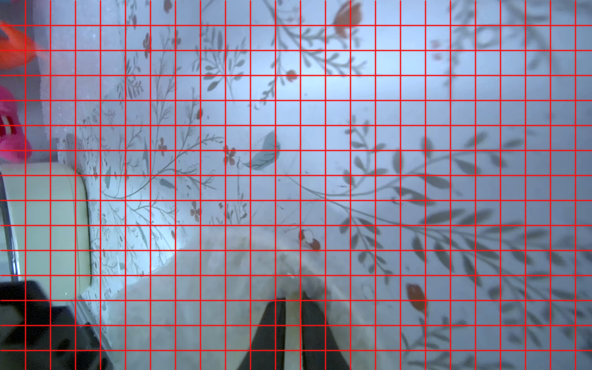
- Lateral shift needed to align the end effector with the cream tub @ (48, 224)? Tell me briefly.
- 0.336 m left, more or less.
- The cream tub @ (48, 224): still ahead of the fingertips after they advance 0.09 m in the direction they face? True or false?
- True.
